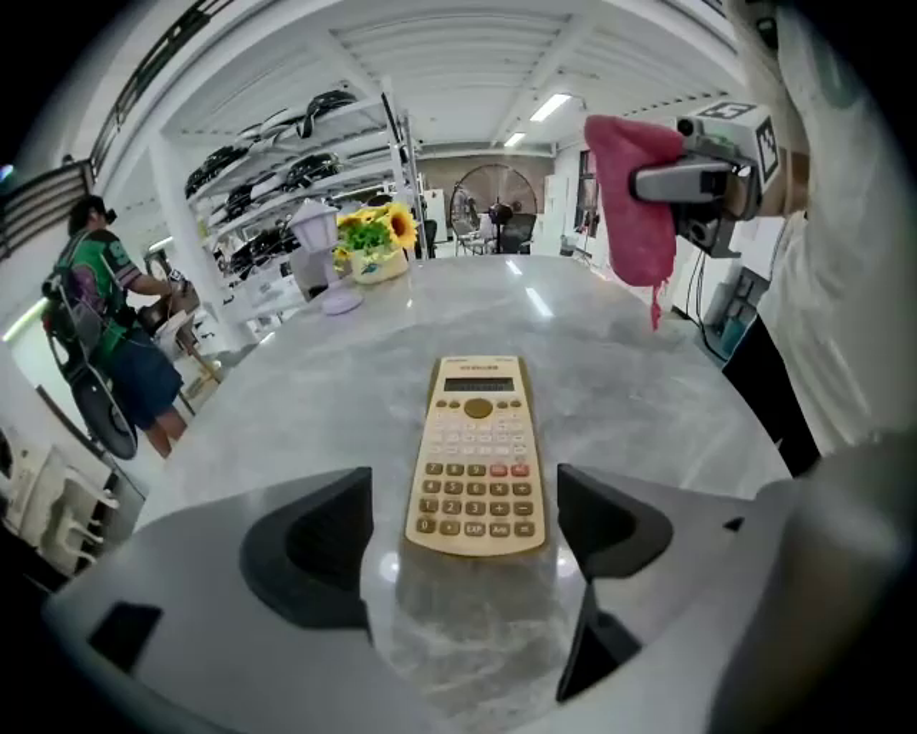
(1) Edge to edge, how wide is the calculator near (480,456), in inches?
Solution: approximately 3 inches
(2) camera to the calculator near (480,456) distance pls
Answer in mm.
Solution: approximately 126 millimeters
